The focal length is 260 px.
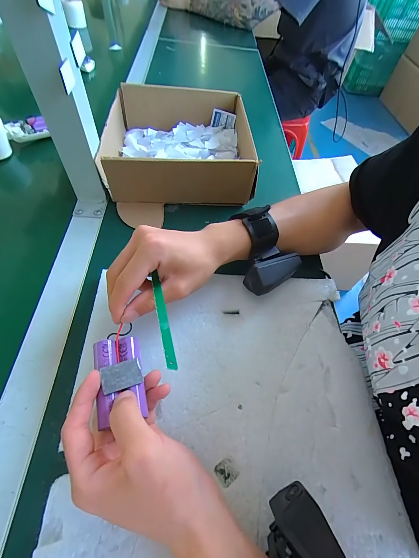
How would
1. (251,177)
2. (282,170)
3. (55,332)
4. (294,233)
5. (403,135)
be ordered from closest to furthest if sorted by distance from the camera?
(55,332) < (294,233) < (251,177) < (282,170) < (403,135)

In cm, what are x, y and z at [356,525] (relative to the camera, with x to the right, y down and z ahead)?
(11.3, 18.9, 20.2)

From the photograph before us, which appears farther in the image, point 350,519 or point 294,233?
point 294,233

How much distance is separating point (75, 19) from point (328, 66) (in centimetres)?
91.4

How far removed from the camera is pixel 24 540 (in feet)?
0.626

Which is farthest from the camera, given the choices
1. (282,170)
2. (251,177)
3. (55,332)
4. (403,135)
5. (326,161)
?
(403,135)

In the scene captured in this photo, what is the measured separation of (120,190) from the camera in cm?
35.7

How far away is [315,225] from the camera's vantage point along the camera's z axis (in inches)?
12.62

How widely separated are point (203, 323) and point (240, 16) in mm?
1095

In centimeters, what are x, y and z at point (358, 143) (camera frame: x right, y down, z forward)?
(114.0, -104.2, 201.6)

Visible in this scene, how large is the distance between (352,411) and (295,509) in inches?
4.29

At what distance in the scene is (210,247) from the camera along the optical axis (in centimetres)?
26.0

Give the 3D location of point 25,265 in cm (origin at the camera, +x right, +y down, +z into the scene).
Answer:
(-42.9, -3.3, 61.5)

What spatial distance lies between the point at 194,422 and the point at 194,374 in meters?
0.041

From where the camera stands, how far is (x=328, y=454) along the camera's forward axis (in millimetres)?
226

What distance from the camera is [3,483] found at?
0.207 metres

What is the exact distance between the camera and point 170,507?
0.488ft

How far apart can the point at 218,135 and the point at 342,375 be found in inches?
16.05

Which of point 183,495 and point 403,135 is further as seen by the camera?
point 403,135

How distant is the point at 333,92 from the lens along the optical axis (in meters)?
1.143

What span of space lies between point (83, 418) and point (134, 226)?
243 millimetres

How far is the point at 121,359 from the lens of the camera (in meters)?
0.215
